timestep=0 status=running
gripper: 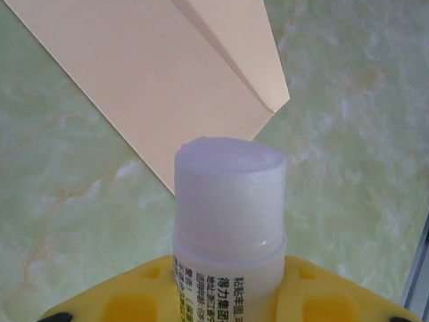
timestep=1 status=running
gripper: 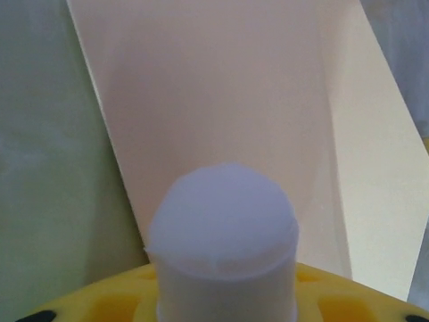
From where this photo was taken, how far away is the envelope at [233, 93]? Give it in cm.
~11.3 cm

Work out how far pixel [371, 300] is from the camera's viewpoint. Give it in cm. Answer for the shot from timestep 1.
~7.0 cm

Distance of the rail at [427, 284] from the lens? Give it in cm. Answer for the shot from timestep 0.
~35.0 cm

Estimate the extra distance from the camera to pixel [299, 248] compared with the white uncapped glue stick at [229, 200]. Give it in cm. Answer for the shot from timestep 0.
~20.2 cm

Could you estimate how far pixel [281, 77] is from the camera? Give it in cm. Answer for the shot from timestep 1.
~13.2 cm

